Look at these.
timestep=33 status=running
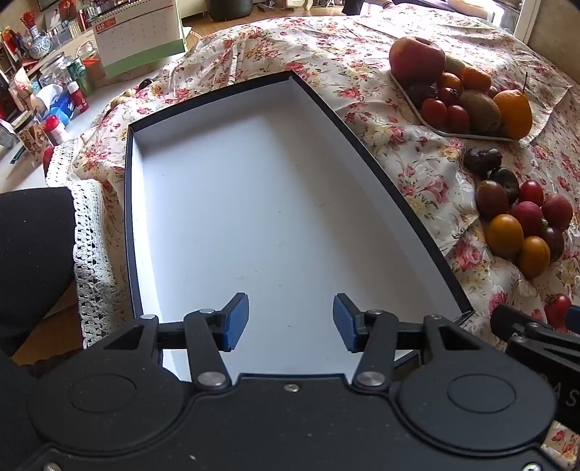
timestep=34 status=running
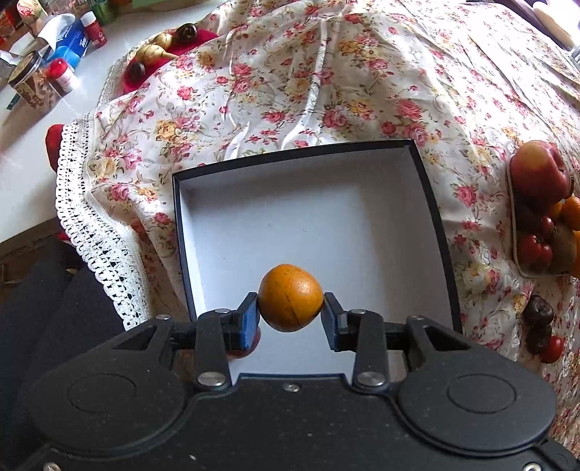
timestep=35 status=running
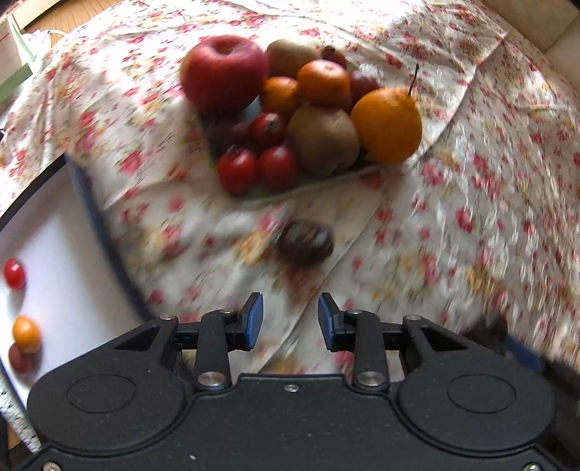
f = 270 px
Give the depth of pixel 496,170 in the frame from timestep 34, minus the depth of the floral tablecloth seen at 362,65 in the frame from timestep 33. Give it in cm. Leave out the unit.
-8.6
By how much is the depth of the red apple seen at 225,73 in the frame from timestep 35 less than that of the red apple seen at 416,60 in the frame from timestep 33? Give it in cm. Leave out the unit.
8.1
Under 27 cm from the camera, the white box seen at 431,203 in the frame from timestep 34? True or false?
True
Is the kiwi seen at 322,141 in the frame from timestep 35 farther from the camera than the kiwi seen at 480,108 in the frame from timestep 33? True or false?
False
